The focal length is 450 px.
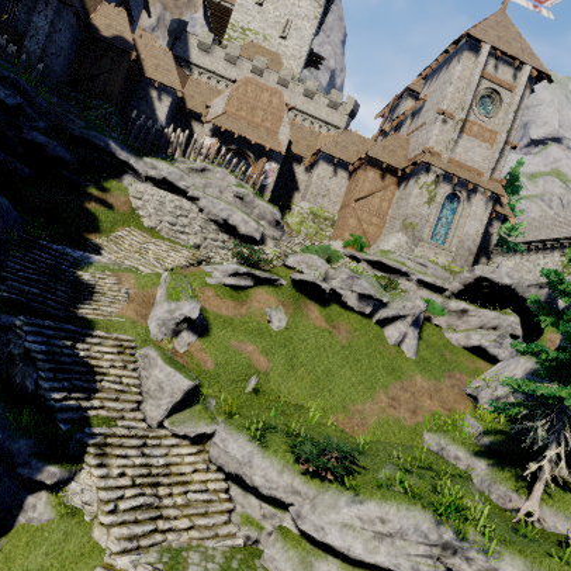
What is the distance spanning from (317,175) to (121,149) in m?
16.2

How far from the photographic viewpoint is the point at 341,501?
11328 mm

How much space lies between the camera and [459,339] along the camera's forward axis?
2655 cm

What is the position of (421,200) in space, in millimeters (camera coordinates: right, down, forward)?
(9332, -5739, 31552)

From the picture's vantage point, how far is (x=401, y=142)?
35.7 m

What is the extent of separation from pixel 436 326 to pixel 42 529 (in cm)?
2245

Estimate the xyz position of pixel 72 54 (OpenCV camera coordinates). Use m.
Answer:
(-13.76, -14.78, 30.01)

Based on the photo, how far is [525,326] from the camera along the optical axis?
28.7 metres

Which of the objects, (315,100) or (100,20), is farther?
(315,100)

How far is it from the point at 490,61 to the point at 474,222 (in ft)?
36.6

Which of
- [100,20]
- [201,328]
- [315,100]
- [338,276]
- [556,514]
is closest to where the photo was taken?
[556,514]

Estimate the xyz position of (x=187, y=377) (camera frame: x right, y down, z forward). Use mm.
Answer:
(-3238, 3087, 14667)

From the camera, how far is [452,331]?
26.7m

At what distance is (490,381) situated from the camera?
20.5 meters

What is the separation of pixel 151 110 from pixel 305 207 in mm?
13550

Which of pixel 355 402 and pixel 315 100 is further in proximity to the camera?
pixel 315 100

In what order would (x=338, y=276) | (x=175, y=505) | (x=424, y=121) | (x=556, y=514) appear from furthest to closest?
(x=424, y=121) → (x=338, y=276) → (x=556, y=514) → (x=175, y=505)

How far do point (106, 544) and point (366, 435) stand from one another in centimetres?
898

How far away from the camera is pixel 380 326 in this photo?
23420 millimetres

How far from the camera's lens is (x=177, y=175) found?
87.1 feet

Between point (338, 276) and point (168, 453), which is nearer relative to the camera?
point (168, 453)

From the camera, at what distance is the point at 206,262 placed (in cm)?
2218

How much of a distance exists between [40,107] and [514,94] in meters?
30.0
